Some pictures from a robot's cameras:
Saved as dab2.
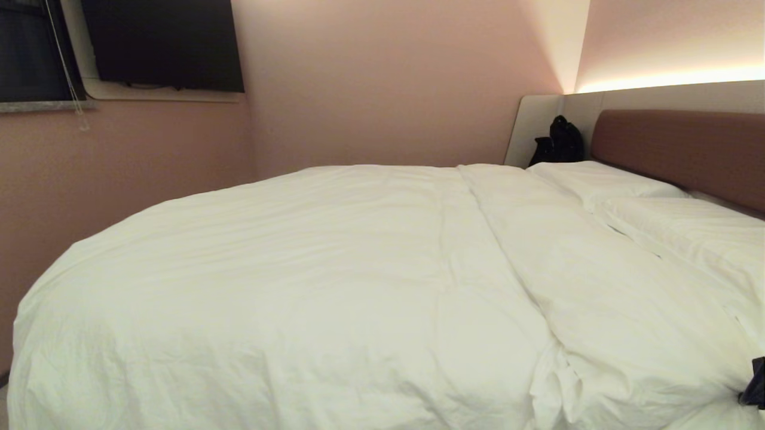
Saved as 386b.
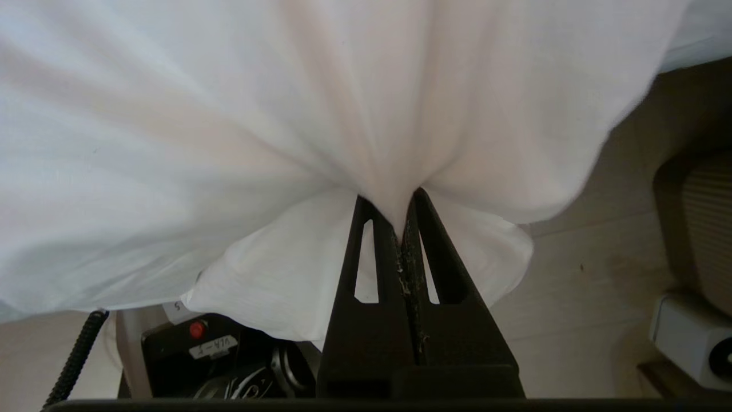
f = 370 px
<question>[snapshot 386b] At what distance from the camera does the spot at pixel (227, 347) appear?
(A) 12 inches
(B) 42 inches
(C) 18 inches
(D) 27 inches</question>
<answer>(D)</answer>
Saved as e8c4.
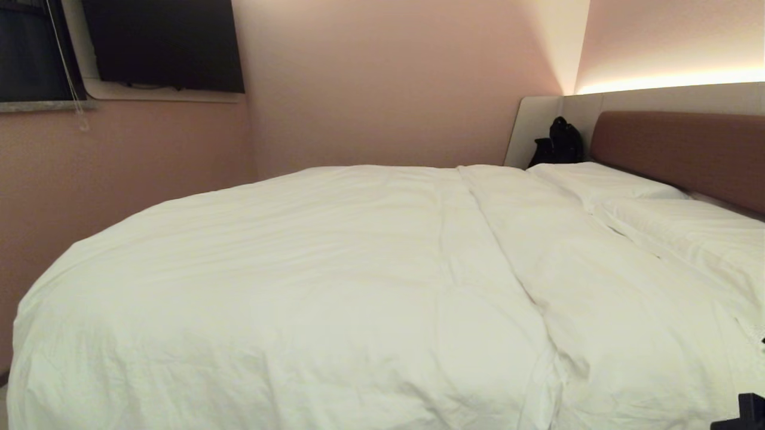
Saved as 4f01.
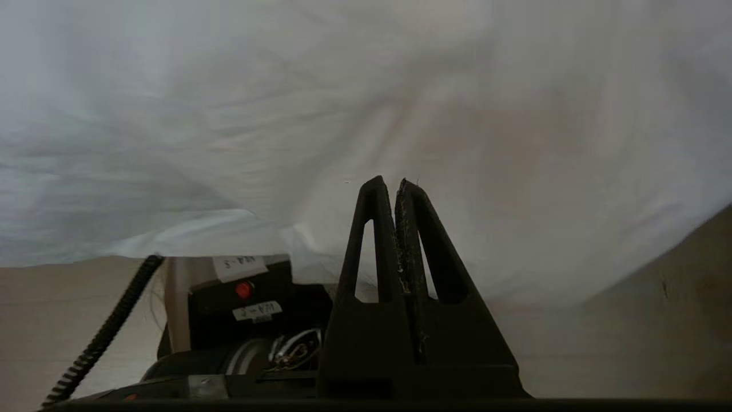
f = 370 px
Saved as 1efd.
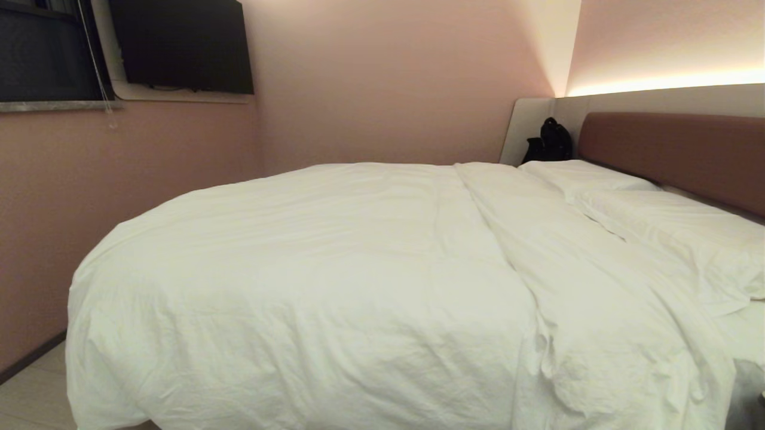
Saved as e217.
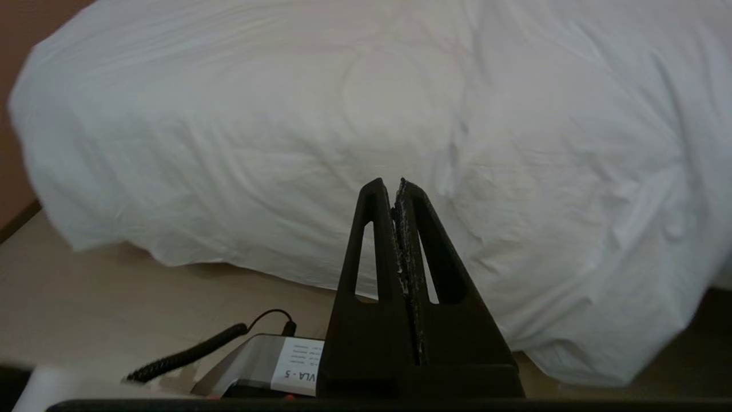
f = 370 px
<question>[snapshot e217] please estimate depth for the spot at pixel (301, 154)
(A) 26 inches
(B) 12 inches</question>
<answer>(A)</answer>
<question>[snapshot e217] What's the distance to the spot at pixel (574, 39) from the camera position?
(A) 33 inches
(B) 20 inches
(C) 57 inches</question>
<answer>(B)</answer>
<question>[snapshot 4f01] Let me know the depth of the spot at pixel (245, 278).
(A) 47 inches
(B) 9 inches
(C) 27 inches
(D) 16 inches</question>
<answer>(C)</answer>
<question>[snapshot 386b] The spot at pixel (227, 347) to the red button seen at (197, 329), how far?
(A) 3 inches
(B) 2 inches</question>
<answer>(A)</answer>
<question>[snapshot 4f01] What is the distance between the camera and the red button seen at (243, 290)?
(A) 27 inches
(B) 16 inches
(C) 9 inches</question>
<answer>(A)</answer>
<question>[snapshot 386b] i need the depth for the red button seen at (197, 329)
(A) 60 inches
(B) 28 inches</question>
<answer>(B)</answer>
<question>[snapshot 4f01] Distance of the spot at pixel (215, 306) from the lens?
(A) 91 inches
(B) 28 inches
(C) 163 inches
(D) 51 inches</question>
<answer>(B)</answer>
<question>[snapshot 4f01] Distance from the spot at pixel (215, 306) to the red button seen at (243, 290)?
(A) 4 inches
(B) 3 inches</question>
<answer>(B)</answer>
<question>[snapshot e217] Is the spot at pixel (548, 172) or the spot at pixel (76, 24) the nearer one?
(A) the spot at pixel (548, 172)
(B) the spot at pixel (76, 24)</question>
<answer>(A)</answer>
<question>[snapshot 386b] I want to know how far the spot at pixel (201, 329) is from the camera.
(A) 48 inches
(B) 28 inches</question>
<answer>(B)</answer>
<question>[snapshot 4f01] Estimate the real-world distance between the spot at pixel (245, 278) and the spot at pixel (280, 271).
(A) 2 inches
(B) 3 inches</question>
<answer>(B)</answer>
